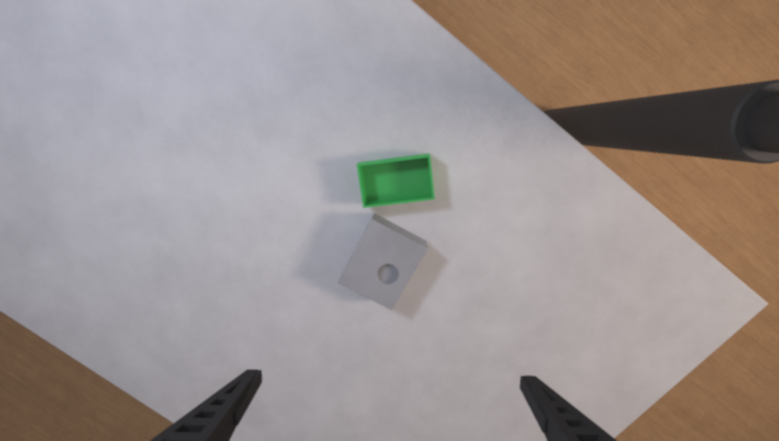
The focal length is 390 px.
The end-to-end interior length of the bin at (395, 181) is 80 millimeters.
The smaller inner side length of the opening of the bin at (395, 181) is 47 millimeters.
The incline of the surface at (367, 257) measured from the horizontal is 0°.
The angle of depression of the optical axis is 76°.
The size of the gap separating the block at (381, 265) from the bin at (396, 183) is 13 millimeters.
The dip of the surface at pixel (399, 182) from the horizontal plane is 0°.
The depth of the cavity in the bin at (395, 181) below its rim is 25 millimeters.
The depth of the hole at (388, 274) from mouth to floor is 6 millimeters.
